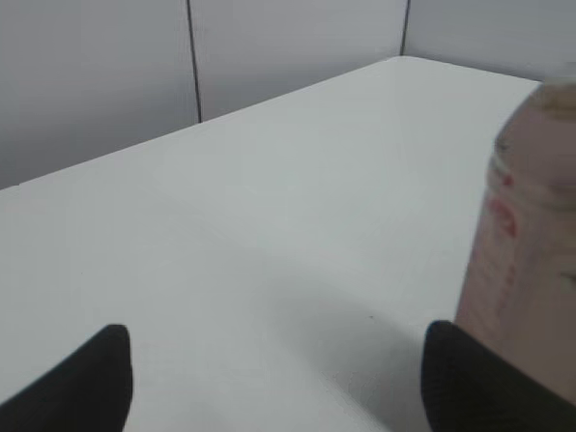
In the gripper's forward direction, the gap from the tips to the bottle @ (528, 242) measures 3.9 cm.
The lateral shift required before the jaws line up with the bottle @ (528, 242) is 7.9 cm right.
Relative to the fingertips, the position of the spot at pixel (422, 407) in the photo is lower.
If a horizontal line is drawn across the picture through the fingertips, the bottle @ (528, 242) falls above it.
